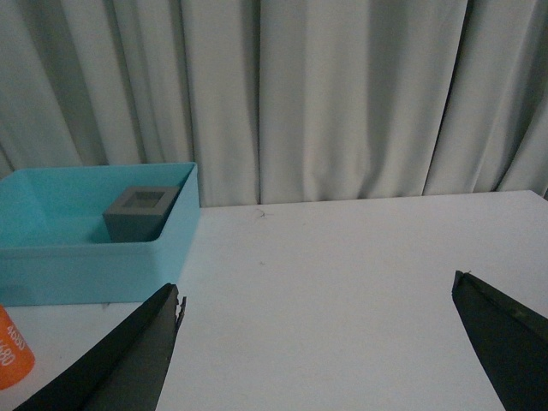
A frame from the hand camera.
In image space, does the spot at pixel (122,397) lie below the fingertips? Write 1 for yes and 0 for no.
1.
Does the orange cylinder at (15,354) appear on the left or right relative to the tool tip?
Going by the photo, left.
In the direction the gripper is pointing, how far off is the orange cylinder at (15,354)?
I'd say 148 millimeters.
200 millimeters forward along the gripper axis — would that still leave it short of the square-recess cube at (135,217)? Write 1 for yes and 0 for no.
1
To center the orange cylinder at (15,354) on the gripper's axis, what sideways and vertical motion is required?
To center the orange cylinder at (15,354) on the tool axis, the gripper moves 273 millimeters to the left and 232 millimeters down.
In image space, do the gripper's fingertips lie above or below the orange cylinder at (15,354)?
In the picture, the gripper's fingertips are above the orange cylinder at (15,354).
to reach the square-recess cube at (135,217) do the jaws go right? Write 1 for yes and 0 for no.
0
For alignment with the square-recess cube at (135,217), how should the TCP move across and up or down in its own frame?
You'd move 208 millimeters to the left and 184 millimeters down.
